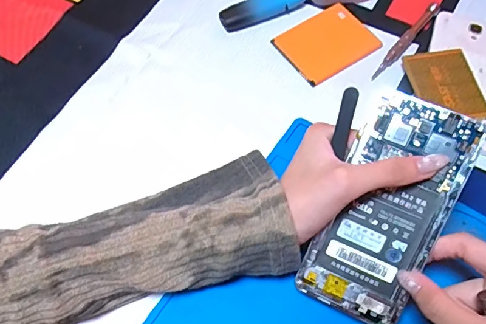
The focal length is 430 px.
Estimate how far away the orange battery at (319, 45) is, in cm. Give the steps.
Edges: (292, 66), (364, 26)
Physical span parallel to the image plane ≈ 7.6 cm
Span in pixels = sqrt((364 - 292)^2 + (66 - 26)^2) = 82 px
Distance from the camera = focal length * physical span / span in pixels = 430 * 7.6 / 82 = 39.9 cm
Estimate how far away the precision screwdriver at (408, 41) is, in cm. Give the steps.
Edges: (437, 4), (371, 80)
Physical span parallel to the image plane ≈ 9.2 cm
Span in pixels = sqrt((437 - 371)^2 + (80 - 4)^2) = 101 px
Distance from the camera = focal length * physical span / span in pixels = 430 * 9.2 / 101 = 39.2 cm
